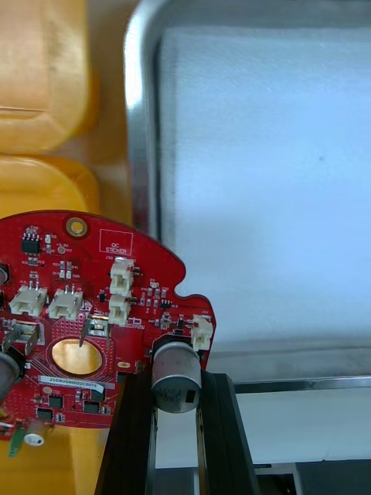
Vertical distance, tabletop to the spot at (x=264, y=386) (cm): 2.9
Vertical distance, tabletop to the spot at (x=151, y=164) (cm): 2.0
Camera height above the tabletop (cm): 20.1
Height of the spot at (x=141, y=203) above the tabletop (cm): 2.4
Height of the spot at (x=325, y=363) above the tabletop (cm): 1.7
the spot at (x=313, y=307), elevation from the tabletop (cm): 0.0
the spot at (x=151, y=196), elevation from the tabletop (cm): 2.1
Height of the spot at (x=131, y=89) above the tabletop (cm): 2.6
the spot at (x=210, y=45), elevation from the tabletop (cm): 0.0
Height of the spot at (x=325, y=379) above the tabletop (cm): 2.9
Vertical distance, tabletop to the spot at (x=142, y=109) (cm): 2.6
